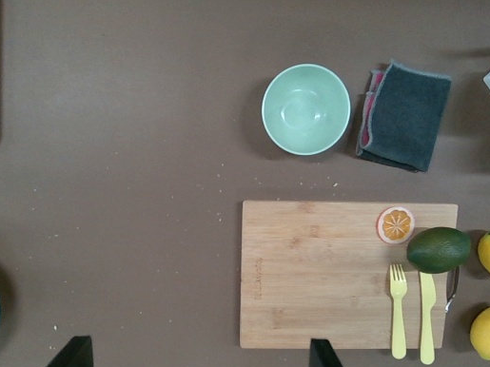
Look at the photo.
Question: Please estimate how far the wooden cutting board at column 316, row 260 lies ahead of the gripper tips along its pointing axis.
Answer: 15.6 in

Question: how far is the wooden cutting board off the gripper centerline, left or right?
Answer: right 5.9 in

